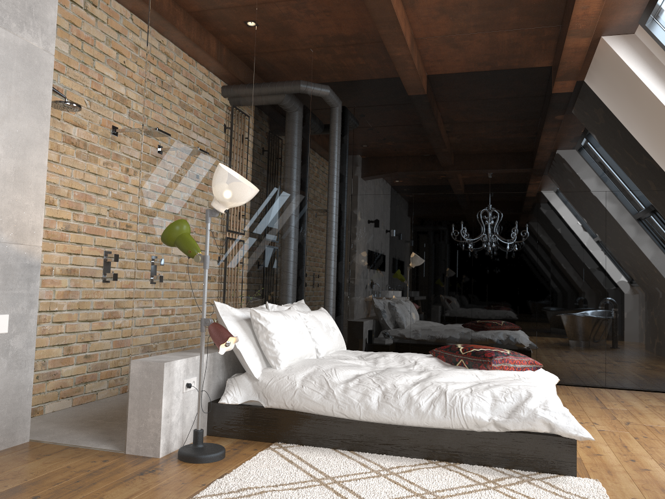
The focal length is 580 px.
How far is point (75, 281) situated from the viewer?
4.18 meters

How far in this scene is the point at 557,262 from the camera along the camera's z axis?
601 centimetres

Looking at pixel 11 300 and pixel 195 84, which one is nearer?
pixel 11 300

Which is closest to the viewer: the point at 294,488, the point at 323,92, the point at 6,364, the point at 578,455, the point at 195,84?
the point at 294,488

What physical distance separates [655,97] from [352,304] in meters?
3.59

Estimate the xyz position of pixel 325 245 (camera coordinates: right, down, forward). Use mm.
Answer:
(-80, -42, 6741)

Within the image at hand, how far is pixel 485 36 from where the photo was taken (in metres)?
5.52

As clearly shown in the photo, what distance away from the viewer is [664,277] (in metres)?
5.73

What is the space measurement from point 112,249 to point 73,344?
810 millimetres

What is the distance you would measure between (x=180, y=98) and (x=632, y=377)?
197 inches

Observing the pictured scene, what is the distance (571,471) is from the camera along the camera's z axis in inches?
115

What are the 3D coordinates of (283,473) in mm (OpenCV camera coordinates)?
(-239, 1092, 2811)

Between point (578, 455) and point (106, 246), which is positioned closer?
point (578, 455)

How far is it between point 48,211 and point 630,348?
5.40m

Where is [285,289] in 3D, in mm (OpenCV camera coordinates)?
(-435, 369, 5318)

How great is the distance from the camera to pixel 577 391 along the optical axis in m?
5.54

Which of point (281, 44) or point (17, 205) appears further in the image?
point (281, 44)

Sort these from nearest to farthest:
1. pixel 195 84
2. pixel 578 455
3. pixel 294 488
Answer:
pixel 294 488
pixel 578 455
pixel 195 84

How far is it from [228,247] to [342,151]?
9.65 feet

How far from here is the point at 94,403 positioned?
4307mm

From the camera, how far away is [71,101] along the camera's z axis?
4.12 metres

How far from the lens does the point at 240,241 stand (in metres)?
4.39

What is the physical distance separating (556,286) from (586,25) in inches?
103
